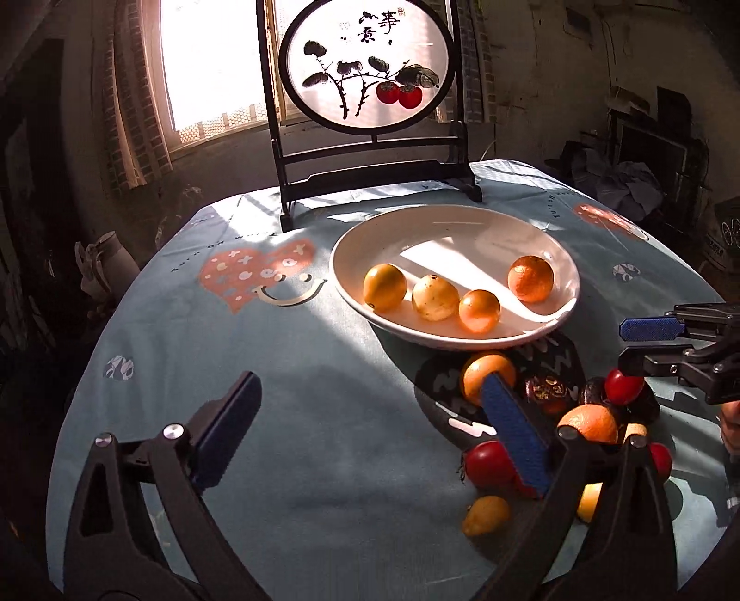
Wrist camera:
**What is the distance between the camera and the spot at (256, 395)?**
I'd say 10.1 cm.

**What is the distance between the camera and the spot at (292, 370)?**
I'd say 21.2 cm.

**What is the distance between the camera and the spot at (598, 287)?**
I'd say 25.4 cm.

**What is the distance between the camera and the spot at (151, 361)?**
I'd say 21.2 cm.

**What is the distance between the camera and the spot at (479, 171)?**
I'd say 61.6 cm.

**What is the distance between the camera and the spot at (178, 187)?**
I'd say 90.0 cm.

